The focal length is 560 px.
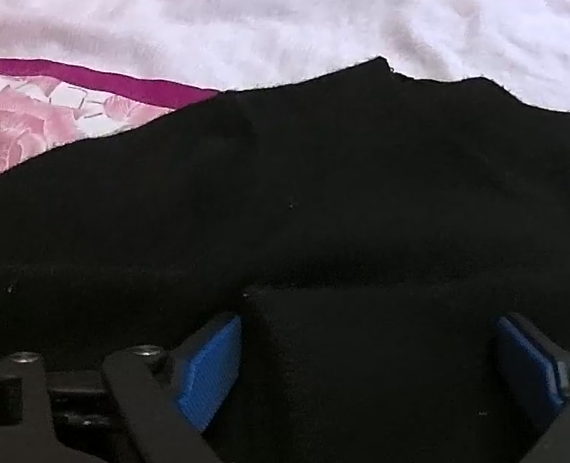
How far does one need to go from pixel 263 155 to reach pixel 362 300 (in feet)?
0.263

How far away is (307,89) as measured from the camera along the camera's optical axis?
0.787ft

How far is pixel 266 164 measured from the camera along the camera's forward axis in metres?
0.203

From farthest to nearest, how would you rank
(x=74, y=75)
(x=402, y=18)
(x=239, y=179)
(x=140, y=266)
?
(x=402, y=18), (x=74, y=75), (x=239, y=179), (x=140, y=266)

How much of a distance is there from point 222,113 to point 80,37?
0.112 meters

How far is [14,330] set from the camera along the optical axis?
0.433ft

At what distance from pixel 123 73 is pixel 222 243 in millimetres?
132

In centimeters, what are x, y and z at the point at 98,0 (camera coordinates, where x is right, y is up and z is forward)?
(-11.8, 13.7, 30.5)

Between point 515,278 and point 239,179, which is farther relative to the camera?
point 239,179

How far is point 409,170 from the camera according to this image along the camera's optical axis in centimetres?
20.4

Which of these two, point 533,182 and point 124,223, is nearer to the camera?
point 124,223

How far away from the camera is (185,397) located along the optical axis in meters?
0.101

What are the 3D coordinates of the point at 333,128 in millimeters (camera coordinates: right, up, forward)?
(19, 41, 220)

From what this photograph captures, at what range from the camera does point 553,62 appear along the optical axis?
10.86 inches

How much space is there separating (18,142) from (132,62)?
0.076 metres

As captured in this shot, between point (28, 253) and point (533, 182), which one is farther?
point (533, 182)

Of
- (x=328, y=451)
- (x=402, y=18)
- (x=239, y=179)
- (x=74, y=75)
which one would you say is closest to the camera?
(x=328, y=451)

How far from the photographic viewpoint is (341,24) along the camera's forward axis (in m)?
0.292

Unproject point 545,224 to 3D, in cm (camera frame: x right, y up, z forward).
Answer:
(9.4, 0.2, 18.6)

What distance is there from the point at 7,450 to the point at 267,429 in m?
0.069

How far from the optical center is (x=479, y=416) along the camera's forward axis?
12.5 centimetres

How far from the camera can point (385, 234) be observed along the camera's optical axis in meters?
0.177

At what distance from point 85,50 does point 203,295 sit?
185 mm
